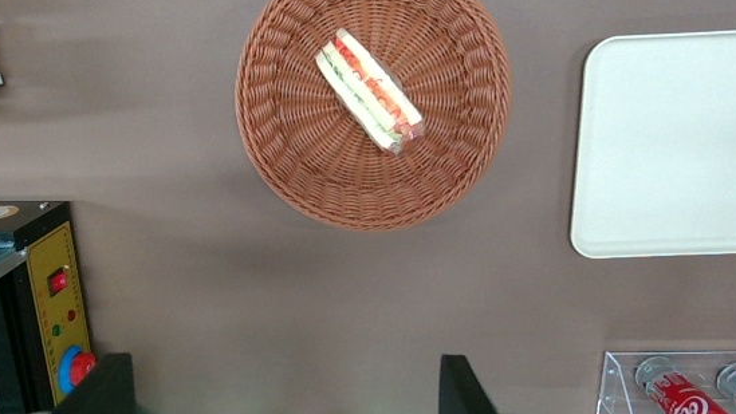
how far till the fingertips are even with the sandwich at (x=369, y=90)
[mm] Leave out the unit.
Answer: 366
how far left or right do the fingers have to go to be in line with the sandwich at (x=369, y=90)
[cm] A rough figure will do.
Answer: 5 right
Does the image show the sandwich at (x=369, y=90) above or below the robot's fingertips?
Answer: above
